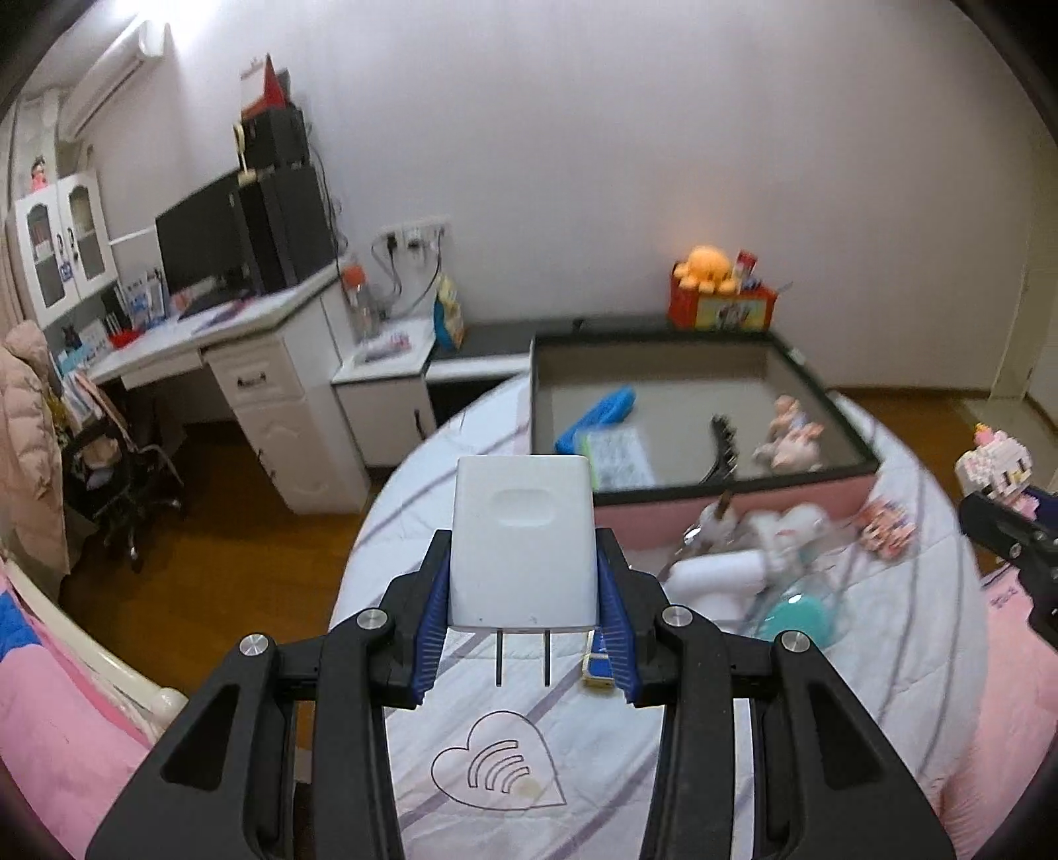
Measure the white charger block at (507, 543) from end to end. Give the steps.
Physical span ≈ 3.7 cm
Opposite edges: (451, 543), (595, 543)
Span in the image = 595 − 451 = 144 px
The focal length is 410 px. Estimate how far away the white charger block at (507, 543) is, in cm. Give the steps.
Distance from the camera = focal length × physical span ÷ span in the image = 410 × 3.7 ÷ 144 = 10.5 cm
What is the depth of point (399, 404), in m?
1.18
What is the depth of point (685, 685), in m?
0.06
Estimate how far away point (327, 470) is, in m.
1.16
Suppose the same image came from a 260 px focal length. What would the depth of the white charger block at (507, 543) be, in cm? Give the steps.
Distance from the camera = focal length × physical span ÷ span in the image = 260 × 3.7 ÷ 144 = 6.7 cm
